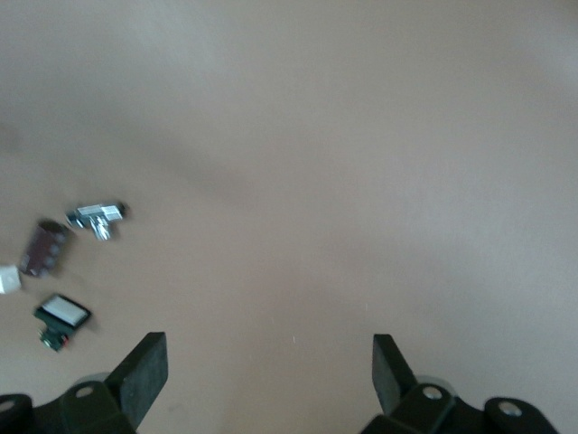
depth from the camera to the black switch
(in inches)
Close to 15.7 inches.
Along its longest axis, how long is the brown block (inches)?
Estimated 2.6 inches.
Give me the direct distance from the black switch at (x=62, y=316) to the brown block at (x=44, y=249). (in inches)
The distance is about 3.2 inches.
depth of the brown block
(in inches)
15.2 inches.
